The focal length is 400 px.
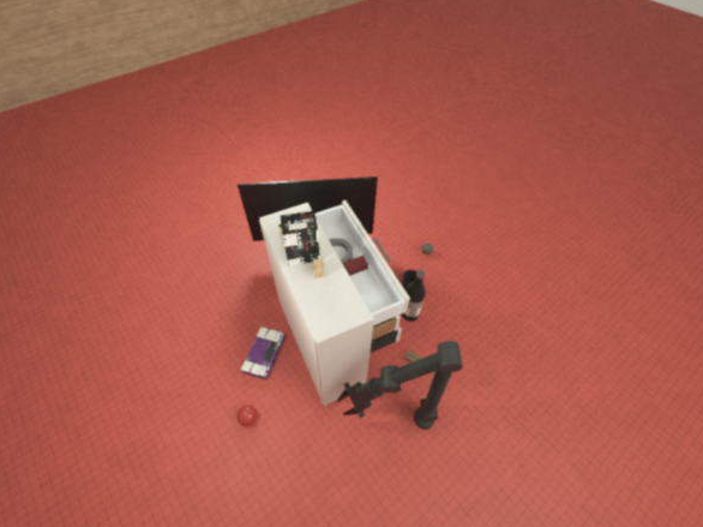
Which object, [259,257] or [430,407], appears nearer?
[430,407]

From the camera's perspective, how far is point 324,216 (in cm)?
139.0

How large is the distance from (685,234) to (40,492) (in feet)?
9.518

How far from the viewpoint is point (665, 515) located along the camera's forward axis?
127.6cm

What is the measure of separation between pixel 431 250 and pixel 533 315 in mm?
515

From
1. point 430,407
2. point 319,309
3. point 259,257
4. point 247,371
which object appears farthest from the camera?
point 259,257

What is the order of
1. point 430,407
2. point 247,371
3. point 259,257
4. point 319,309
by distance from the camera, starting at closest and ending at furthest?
point 319,309 → point 430,407 → point 247,371 → point 259,257

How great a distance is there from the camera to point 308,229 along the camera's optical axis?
108.3 cm

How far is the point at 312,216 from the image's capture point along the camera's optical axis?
109.7 cm

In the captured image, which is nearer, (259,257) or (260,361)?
(260,361)

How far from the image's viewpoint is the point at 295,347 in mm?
1597

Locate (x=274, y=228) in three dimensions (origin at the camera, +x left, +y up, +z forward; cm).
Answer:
(25.1, 11.3, 128.2)

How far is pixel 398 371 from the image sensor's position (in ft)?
3.583

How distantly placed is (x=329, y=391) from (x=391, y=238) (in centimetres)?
84.9

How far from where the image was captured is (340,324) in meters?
1.079

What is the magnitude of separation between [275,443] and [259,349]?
343mm

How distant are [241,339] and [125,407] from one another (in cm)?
46.3

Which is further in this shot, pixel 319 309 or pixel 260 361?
pixel 260 361

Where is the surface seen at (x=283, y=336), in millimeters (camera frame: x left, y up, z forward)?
(272, -292, 1595)

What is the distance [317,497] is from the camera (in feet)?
4.238

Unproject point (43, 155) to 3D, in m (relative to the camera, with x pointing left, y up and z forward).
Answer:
(1.782, 0.626, 2.283)

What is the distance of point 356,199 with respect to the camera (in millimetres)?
1593

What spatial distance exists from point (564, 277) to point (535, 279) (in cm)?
13.5
